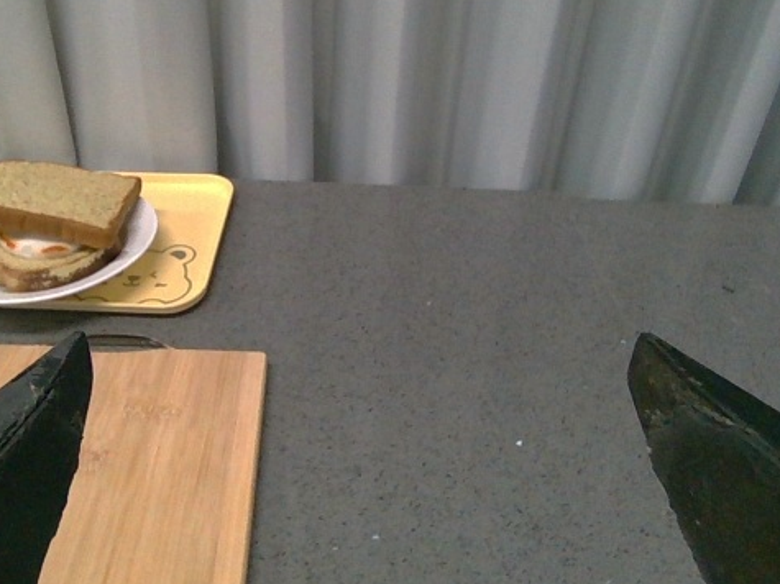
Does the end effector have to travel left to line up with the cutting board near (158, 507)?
yep
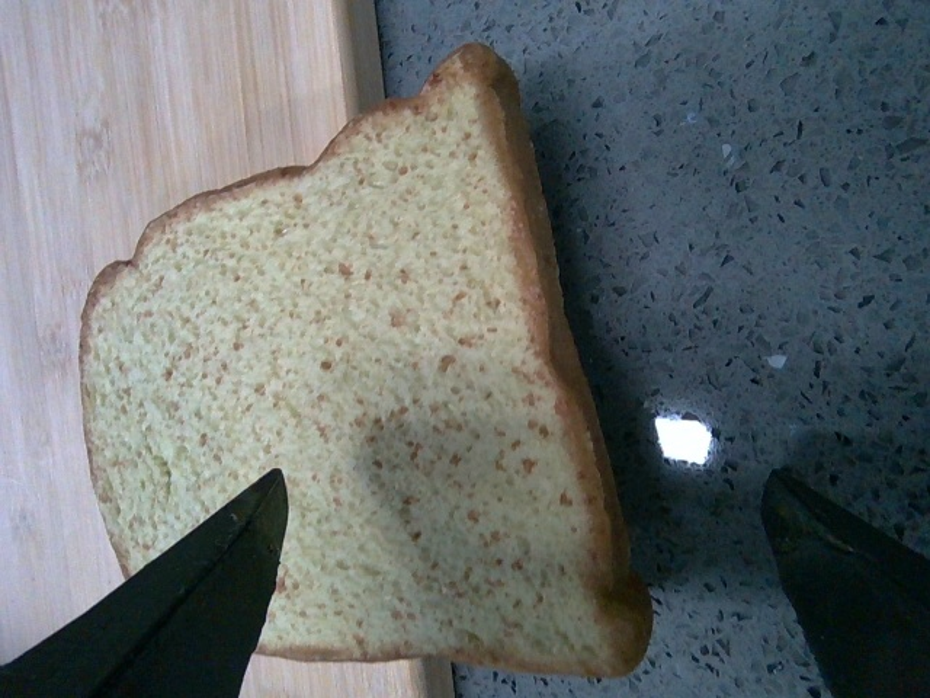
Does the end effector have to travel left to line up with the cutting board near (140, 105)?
yep
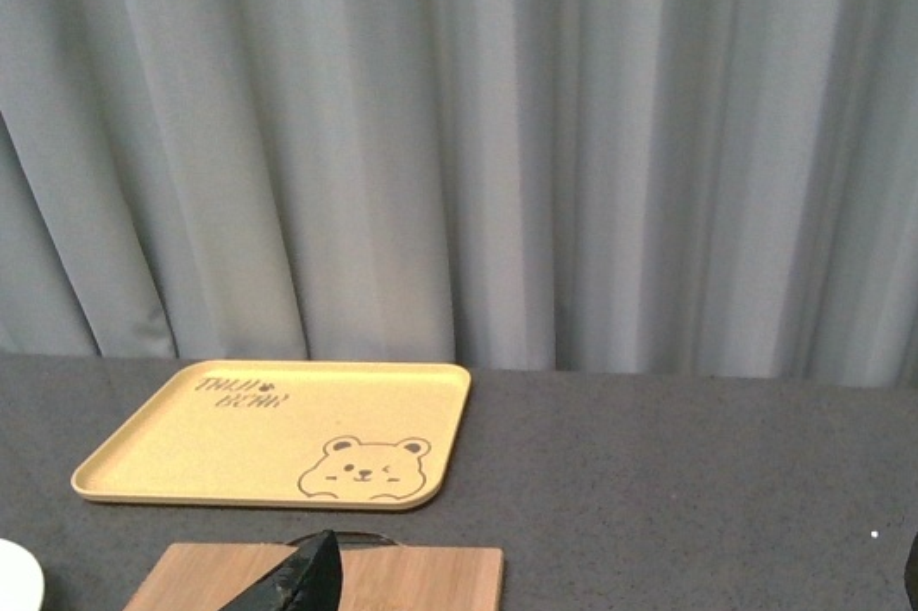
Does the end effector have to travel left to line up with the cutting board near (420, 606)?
yep
